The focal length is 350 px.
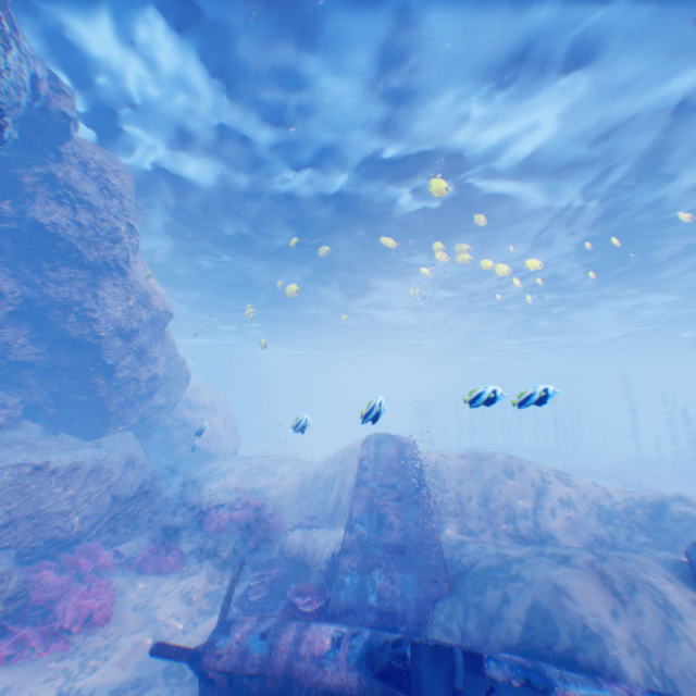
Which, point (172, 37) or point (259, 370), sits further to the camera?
point (259, 370)

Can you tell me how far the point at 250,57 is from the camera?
809 cm

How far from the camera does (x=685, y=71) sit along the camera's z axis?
8203 millimetres

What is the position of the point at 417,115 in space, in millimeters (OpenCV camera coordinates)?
(1907, -6411, 9609)

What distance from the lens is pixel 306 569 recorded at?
965 cm

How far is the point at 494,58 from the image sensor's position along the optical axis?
800cm

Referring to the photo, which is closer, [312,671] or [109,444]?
[312,671]

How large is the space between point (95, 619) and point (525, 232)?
64.0 ft

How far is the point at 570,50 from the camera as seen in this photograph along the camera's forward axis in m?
7.80

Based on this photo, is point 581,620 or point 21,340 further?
point 21,340

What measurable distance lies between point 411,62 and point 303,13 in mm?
2591

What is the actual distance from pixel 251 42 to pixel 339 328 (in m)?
27.9

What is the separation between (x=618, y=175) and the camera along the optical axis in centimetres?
1183

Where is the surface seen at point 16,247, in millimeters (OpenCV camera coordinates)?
(-9419, -2861, 9898)

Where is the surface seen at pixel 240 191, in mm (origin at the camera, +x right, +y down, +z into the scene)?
(-4057, -5910, 13180)

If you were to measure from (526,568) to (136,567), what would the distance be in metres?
10.7

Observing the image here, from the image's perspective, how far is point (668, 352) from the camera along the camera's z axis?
44.5 meters

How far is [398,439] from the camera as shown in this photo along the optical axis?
11.5 meters

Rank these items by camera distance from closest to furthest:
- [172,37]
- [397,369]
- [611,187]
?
[172,37]
[611,187]
[397,369]

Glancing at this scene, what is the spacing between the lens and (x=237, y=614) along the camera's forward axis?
676 cm

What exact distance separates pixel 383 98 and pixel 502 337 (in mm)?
33107

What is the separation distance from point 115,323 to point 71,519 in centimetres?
575

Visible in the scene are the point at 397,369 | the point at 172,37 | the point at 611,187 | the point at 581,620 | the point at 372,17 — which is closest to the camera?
the point at 581,620
